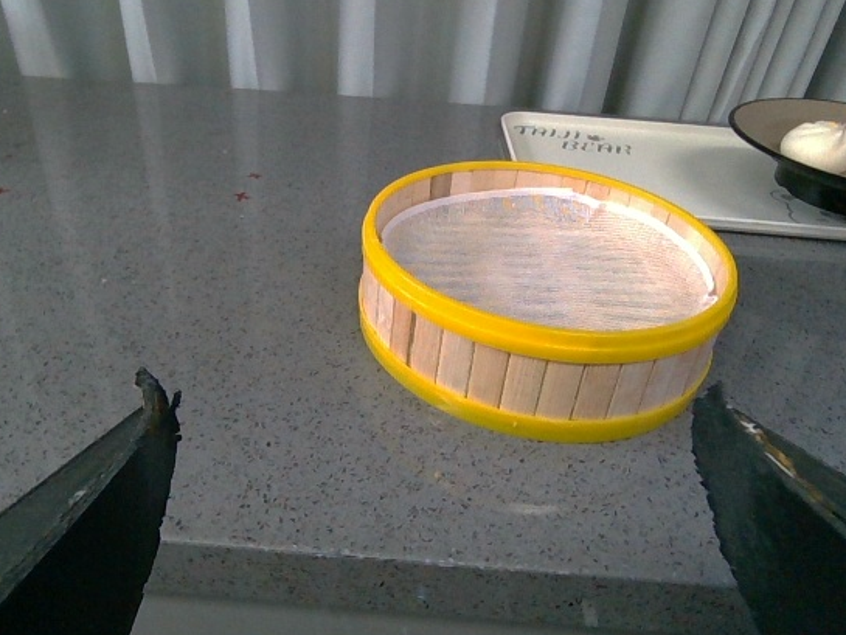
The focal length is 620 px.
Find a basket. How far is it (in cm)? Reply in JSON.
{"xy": [603, 379], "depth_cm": 29.4}
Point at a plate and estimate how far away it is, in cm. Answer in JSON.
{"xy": [752, 120], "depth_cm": 60.6}
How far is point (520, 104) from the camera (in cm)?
83.2
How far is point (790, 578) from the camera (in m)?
0.08
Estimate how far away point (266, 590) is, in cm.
26.9
